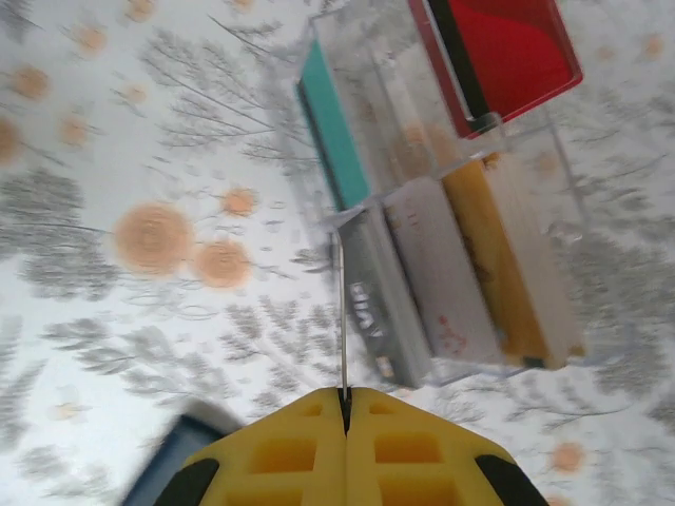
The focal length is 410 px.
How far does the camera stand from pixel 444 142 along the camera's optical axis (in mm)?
271

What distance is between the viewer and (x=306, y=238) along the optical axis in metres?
0.25

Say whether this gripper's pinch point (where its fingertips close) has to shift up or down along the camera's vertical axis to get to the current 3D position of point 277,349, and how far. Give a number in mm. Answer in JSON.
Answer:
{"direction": "down", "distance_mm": 21}

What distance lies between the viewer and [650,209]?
0.29 meters

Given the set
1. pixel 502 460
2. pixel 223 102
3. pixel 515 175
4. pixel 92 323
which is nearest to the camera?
pixel 502 460

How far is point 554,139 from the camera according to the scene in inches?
11.14

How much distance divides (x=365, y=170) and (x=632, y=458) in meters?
0.26

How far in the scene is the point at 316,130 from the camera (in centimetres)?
24.6

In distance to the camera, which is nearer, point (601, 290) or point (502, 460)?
point (502, 460)

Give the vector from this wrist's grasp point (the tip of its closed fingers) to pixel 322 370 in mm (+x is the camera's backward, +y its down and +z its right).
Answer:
(-152, 35, -12)

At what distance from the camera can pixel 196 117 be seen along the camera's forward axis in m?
0.25

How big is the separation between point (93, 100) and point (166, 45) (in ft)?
0.18

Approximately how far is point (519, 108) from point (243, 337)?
186 millimetres

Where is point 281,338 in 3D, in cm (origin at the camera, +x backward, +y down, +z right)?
(-24.4, 5.1, -3.5)

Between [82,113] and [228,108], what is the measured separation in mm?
84

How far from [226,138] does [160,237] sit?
71mm

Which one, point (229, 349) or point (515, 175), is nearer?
point (515, 175)

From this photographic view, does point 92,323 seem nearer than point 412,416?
No

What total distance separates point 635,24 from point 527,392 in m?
0.28

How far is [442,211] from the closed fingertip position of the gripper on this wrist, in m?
0.11

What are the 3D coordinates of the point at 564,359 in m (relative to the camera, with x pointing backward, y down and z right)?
(-0.162, 0.042, 0.089)

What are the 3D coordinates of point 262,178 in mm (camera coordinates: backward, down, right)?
(-251, -45, -48)

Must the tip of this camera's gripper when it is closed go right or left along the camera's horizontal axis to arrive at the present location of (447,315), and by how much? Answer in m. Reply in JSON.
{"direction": "right", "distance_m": 0.048}

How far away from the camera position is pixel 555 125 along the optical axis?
11.19 inches

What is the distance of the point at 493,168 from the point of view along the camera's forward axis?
0.540 feet

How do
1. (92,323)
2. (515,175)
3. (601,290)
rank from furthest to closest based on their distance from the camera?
(601,290)
(92,323)
(515,175)

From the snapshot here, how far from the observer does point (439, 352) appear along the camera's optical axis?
0.670 feet
